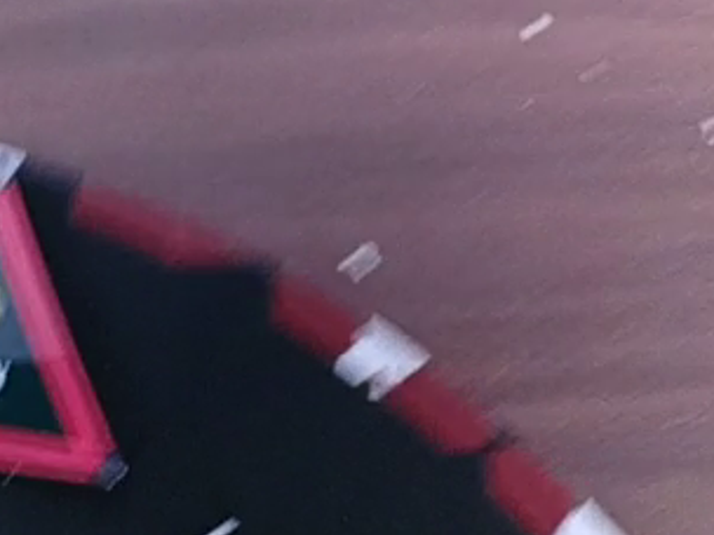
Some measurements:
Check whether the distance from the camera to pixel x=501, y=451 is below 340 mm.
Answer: Yes
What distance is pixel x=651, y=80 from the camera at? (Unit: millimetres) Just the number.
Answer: 209
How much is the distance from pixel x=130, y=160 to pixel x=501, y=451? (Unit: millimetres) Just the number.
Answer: 102
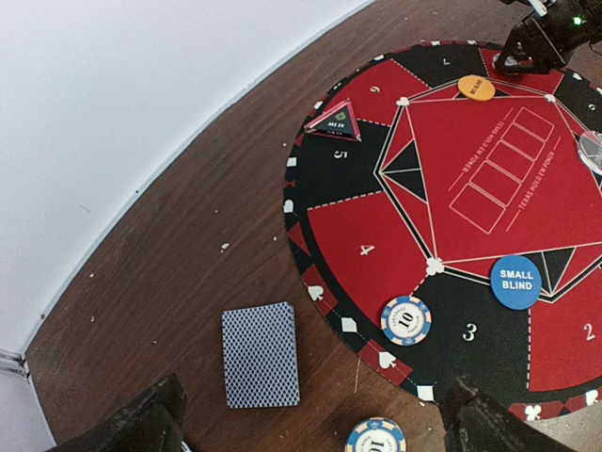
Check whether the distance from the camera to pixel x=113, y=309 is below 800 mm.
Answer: Yes
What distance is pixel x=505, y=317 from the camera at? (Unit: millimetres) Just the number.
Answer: 220
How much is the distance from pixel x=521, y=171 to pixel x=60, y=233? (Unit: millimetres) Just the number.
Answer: 575
